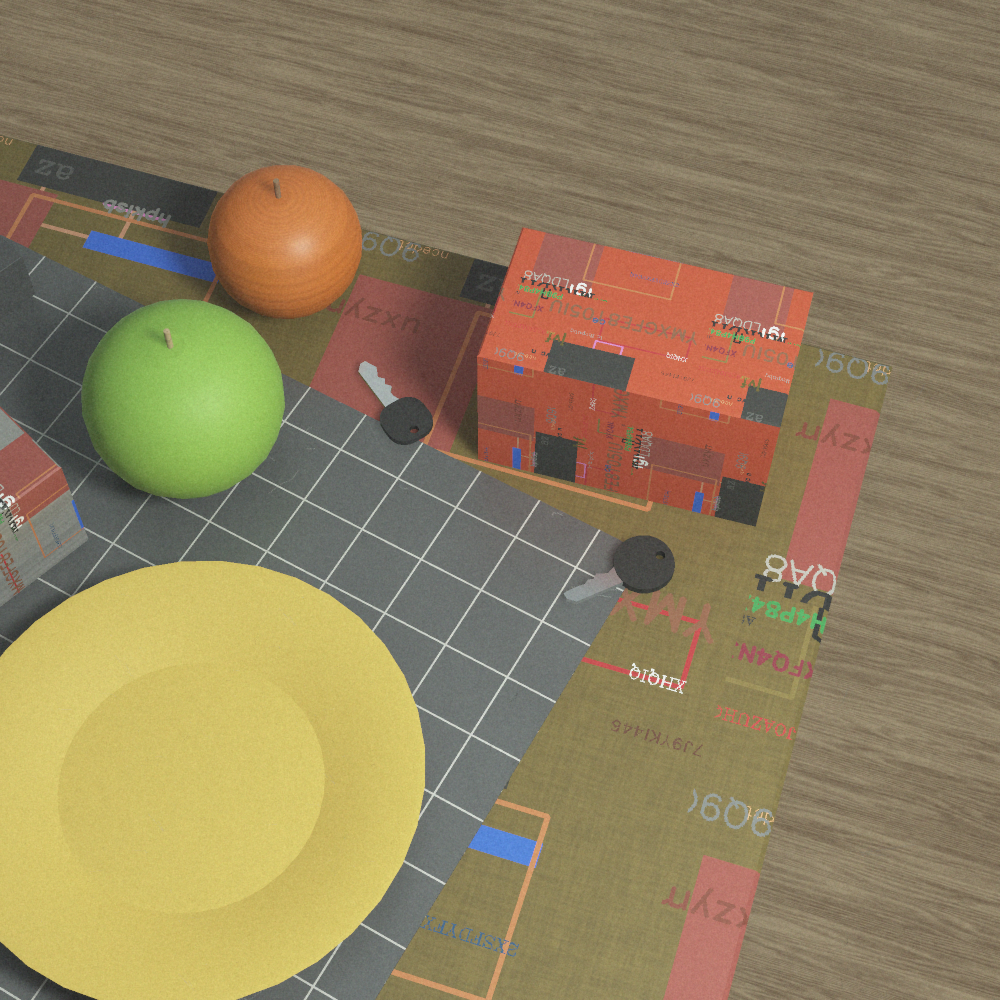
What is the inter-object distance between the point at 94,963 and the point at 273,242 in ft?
0.98

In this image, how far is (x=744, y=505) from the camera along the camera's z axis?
2.517 feet

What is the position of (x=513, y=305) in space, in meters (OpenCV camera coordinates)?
(0.005, -0.077, 0.740)

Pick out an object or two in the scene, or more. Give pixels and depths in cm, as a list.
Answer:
- key [630,570]: 76.4 cm

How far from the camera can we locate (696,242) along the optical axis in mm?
1961

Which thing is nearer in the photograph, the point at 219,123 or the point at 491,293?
the point at 491,293

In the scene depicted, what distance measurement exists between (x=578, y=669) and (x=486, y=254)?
1249mm

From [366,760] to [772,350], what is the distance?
0.731 feet

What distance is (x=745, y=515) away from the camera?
30.46 inches

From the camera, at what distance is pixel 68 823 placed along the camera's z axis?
0.71 meters

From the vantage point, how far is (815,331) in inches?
74.96

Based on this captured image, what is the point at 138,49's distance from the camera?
2095mm

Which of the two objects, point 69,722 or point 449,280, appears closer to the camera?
point 69,722

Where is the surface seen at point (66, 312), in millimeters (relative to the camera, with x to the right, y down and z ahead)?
(-192, -83, 832)

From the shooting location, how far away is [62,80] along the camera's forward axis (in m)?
2.07

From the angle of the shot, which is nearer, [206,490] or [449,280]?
[206,490]

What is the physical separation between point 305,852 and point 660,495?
0.683 feet

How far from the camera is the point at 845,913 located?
1.60 m
